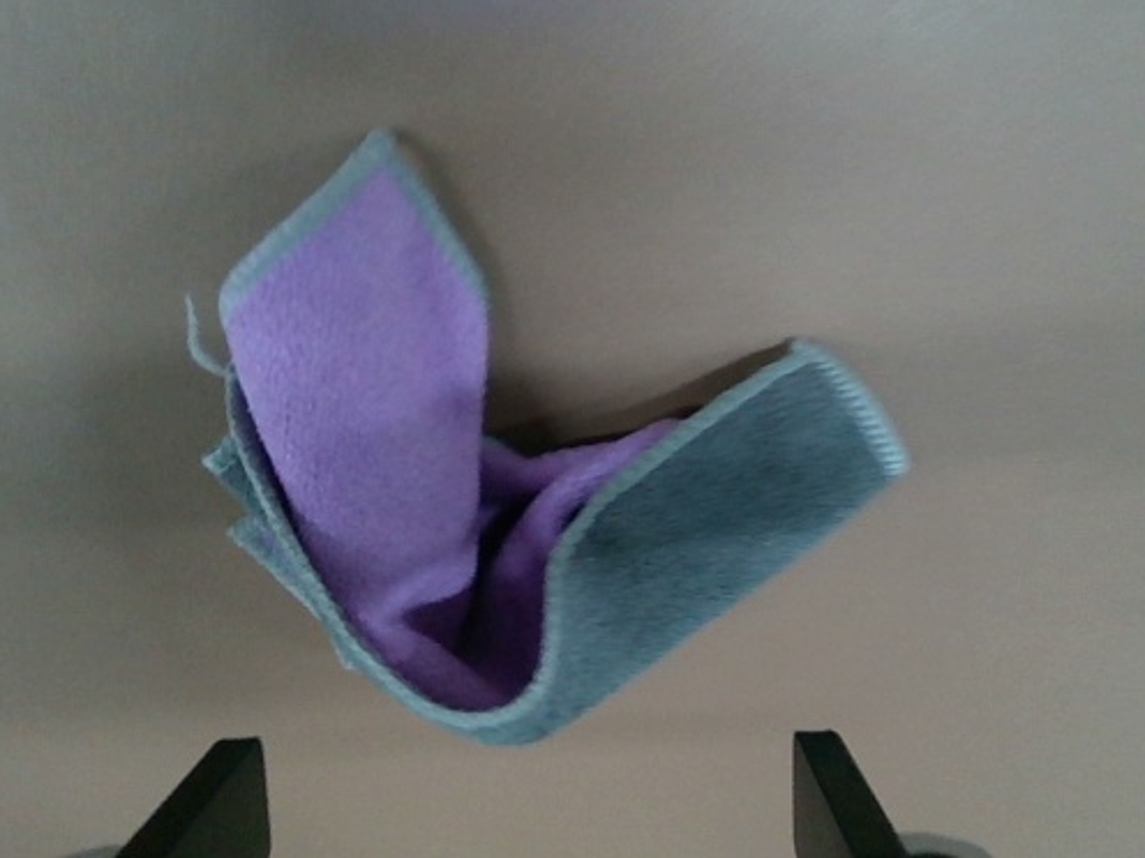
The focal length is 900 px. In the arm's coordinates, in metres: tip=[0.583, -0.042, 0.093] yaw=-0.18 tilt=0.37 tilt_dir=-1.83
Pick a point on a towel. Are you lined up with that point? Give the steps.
Towel: pixel (499, 584)
Going straight down, the gripper lands at: (558, 501)
Error right in the image ≈ -0.017 m
Error up in the image ≈ -0.025 m
Image right, in the arm's axes = (cos(yaw), sin(yaw)) = (cos(-0.18), sin(-0.18)) = (0.984, -0.179)
Image up, in the arm's axes = (-sin(yaw), cos(yaw)) = (0.179, 0.984)
Move = error right × image right + error up × image up = -0.017 × (0.984, -0.179) + (-0.025) × (0.179, 0.984) = (-0.021, -0.022) m
New position = tip + move = (0.583, -0.042) + (-0.021, -0.022) = (0.562, -0.064) m
Length of the move = √((-0.021)² + (-0.022)²) = 0.030 m
Lined up (within 0.02 m)? 0.030 ≥ 0.02, so no
